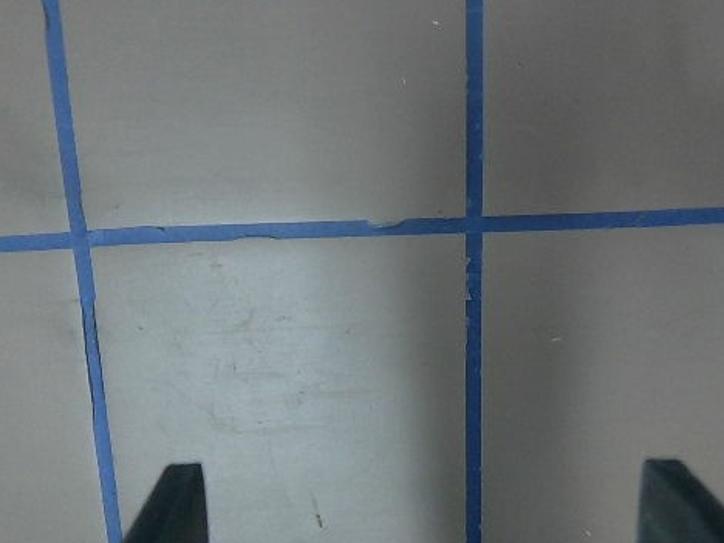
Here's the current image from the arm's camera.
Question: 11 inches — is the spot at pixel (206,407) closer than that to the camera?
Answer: No

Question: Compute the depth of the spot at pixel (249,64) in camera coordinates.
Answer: ~16.5 inches

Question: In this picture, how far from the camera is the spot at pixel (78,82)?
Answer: ~16.6 inches

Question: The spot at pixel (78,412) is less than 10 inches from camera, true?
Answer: No

